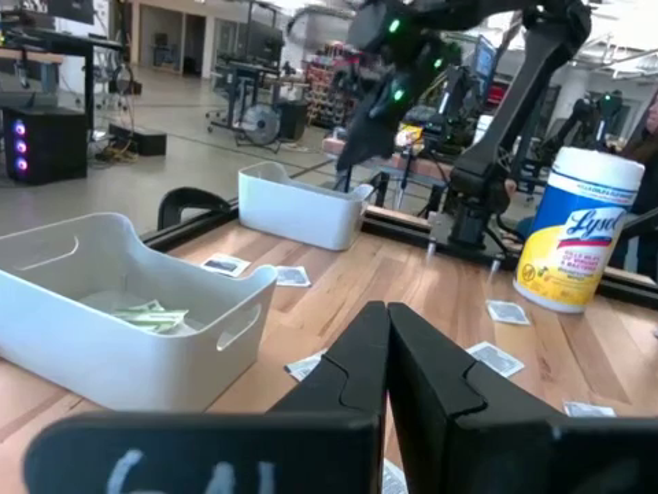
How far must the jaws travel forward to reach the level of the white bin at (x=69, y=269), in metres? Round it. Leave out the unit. 0.27
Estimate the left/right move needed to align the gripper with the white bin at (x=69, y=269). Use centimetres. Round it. left 26
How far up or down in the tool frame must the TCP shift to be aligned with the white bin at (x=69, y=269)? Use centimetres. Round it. down 9
